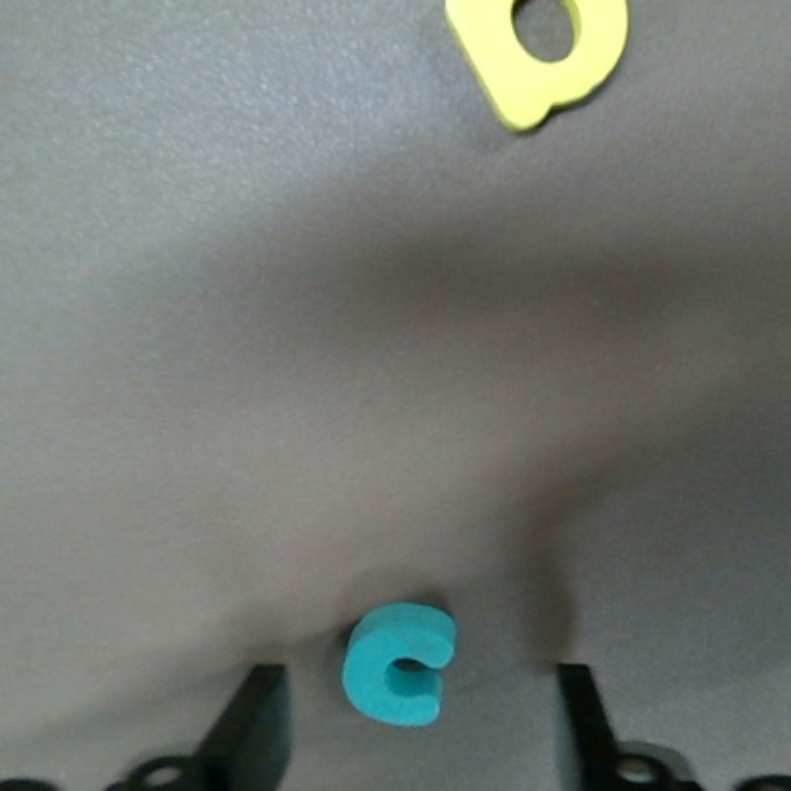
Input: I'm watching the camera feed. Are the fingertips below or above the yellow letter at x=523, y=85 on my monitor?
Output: below
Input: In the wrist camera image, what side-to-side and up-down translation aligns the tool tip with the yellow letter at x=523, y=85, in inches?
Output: right: 0.8 inches; up: 4.7 inches
